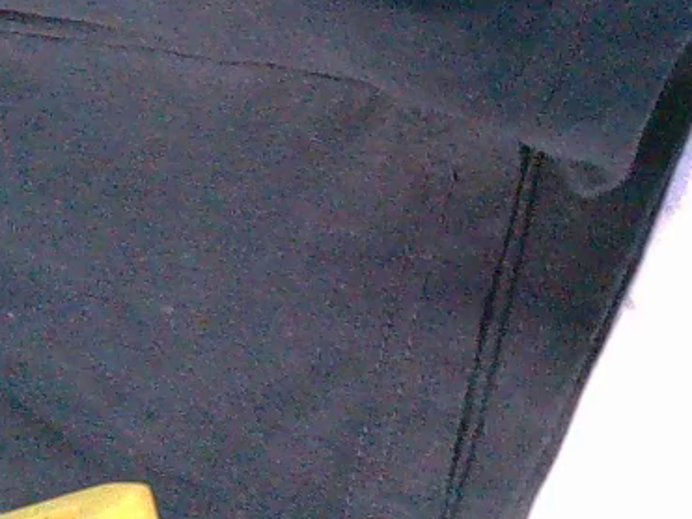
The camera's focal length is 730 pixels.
> Looking at this photo, what's the depth of the surface at (116, 251)?
A: 20 cm B: 42 cm C: 10 cm
A
> the depth at the surface at (288, 256)?
A: 8 cm B: 17 cm
B
> distance the surface at (332, 516) and the surface at (288, 256)
A: 9 cm B: 6 cm
B
> the surface at (332, 516) vs the surface at (116, 211), which is further away
A: the surface at (332, 516) B: the surface at (116, 211)
B
> How much distance separates the camera from the surface at (278, 514)?
A: 6 cm B: 17 cm C: 11 cm
B
